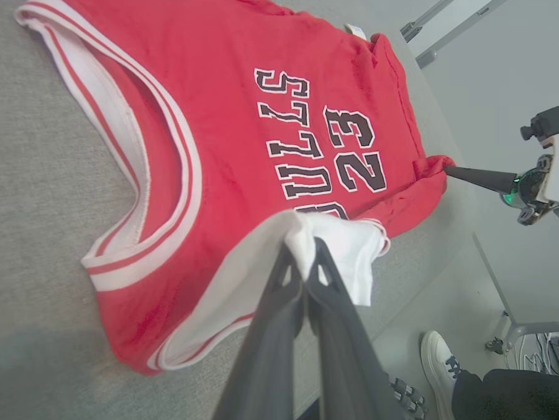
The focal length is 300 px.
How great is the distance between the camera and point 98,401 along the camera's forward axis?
15.1cm

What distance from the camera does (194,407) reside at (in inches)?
7.00

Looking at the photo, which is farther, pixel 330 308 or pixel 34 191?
pixel 34 191

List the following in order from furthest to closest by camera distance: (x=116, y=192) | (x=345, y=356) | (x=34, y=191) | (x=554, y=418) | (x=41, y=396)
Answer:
(x=554, y=418), (x=116, y=192), (x=34, y=191), (x=41, y=396), (x=345, y=356)

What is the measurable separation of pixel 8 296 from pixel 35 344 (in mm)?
25

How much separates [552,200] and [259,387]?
0.360m

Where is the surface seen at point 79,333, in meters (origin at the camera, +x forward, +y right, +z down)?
(0.154, -0.097, 0.061)

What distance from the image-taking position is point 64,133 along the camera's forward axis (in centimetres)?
17.7

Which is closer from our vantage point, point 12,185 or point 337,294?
point 337,294

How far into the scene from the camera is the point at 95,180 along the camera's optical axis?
179 mm

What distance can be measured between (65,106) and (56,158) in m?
0.033

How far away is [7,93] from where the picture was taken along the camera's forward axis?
0.548 feet

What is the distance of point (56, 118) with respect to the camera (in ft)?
0.582

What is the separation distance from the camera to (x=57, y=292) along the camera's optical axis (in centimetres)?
15.4

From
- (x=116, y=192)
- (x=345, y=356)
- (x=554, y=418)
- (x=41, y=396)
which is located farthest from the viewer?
(x=554, y=418)

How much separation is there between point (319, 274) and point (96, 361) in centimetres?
13.6

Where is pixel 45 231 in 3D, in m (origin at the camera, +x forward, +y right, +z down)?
(0.158, -0.114, 0.011)

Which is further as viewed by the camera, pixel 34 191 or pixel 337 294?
pixel 34 191

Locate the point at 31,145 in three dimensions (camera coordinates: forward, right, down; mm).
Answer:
(166, -126, -33)

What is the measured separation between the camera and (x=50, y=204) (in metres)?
0.163

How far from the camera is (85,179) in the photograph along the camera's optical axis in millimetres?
176

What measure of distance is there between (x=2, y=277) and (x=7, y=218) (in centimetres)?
2.8
